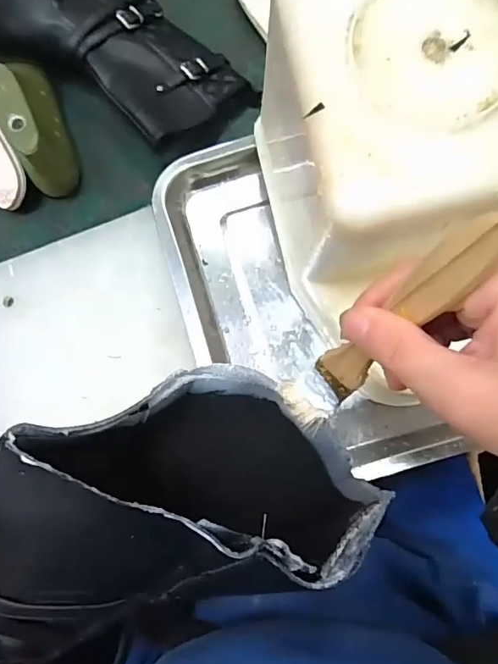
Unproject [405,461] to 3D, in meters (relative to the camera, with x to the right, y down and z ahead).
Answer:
(0.113, 0.095, 0.352)

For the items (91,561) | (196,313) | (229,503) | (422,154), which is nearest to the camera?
(91,561)

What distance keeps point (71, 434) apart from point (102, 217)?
1.165ft

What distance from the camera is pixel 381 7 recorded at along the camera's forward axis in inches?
9.78

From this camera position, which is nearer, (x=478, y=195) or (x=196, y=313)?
(x=478, y=195)

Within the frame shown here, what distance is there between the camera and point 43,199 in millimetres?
475

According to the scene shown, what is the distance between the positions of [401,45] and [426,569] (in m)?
0.361

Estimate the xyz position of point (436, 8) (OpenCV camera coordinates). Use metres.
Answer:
(0.090, -0.157, 0.249)

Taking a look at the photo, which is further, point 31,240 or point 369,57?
point 31,240

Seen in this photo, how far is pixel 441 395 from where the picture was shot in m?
0.173

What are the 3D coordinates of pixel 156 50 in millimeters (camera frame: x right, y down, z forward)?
(-88, -262, 457)

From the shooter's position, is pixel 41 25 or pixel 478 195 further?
pixel 41 25

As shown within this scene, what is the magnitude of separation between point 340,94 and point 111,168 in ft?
1.000

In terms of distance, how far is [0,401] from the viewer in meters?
0.393

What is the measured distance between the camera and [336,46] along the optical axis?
24.5 cm

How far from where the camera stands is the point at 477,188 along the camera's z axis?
24.2 cm

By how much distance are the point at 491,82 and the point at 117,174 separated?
0.344 meters

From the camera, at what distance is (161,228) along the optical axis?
1.310 feet

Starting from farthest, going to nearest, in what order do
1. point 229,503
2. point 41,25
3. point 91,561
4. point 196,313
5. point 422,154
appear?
1. point 41,25
2. point 196,313
3. point 229,503
4. point 422,154
5. point 91,561

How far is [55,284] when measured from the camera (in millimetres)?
408

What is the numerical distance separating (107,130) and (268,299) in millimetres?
253

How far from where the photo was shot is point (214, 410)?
1.141ft

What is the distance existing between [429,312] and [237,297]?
23.5 cm
